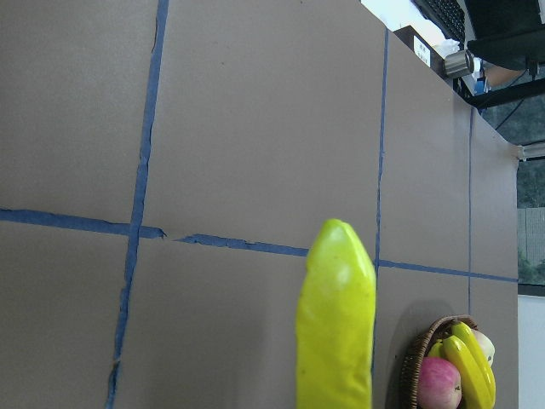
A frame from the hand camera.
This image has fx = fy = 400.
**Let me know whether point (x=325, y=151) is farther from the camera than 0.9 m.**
no

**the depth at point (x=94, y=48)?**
0.320 m

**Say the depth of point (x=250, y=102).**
0.441 m

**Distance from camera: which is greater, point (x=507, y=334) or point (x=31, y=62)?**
point (x=507, y=334)

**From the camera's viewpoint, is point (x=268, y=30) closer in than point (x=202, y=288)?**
no

